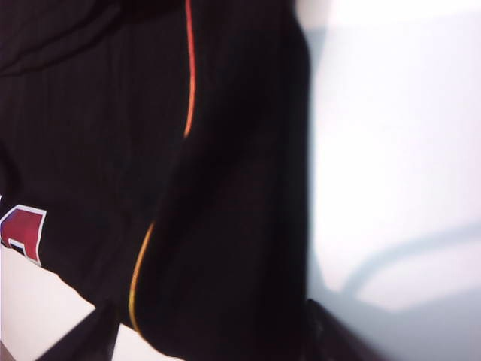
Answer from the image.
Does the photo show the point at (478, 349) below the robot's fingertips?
Yes.

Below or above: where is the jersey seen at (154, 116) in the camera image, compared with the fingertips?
The jersey seen at (154, 116) appears above the fingertips in the camera image.

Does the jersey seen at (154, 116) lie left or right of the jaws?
That's left.

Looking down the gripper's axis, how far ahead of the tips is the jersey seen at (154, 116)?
81 millimeters more.

